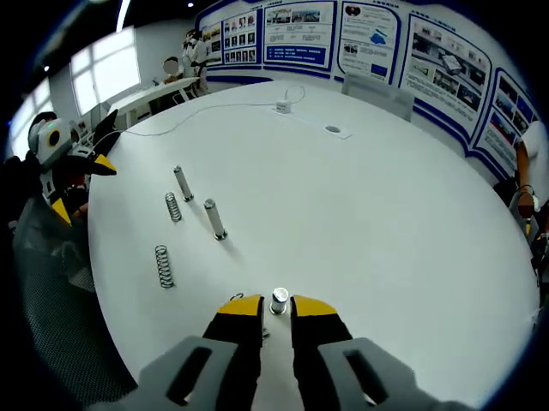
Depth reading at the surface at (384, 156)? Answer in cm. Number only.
36.0
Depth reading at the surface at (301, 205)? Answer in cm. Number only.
24.8
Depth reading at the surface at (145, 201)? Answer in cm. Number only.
24.5
